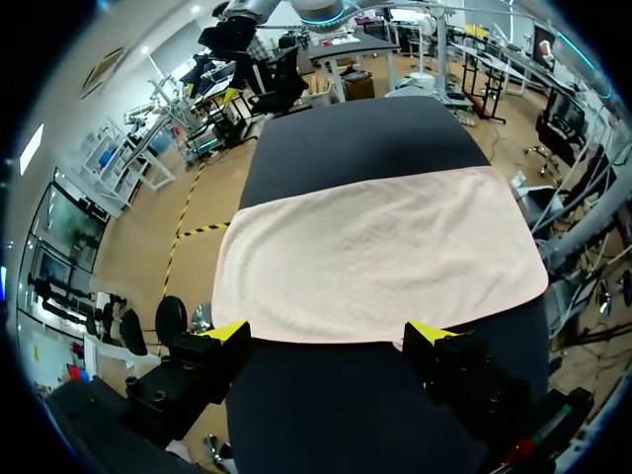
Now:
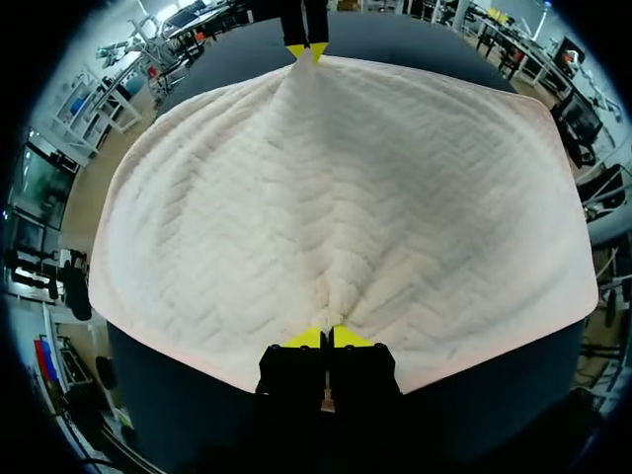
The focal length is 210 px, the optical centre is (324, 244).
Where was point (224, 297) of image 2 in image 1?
[329, 308]
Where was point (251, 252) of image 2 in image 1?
[340, 287]
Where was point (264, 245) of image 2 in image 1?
[346, 284]
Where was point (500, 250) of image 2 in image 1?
[449, 272]
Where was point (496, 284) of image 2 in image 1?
[448, 288]
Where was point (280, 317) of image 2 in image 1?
[356, 311]
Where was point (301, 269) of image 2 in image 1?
[362, 291]
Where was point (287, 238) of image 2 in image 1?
[355, 280]
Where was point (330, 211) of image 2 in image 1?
[371, 268]
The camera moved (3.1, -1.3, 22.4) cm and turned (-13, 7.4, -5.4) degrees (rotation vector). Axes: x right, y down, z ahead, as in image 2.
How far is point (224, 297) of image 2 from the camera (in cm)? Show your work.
Same point in image 1: (329, 308)
Lens distortion: too large to triangulate
Depth ≈ 13.9 cm
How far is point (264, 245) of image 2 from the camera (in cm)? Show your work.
Same point in image 1: (346, 284)
Lens distortion: small
With the camera's turn undone = (346, 284) rotated by (13, -7.4, 5.4) degrees = (317, 236)
Shift in x = 317 - 264 = 53 px
Pixels from centre = 317 - 324 = -7 px
Depth = (focal length · move right - pixels from centre · move ahead) / shift = (210 · 3.1 - (-7) · 22.4) / 53 = (651 - (-156.8)) / 53 = 807.8 / 53 = 15.2 cm
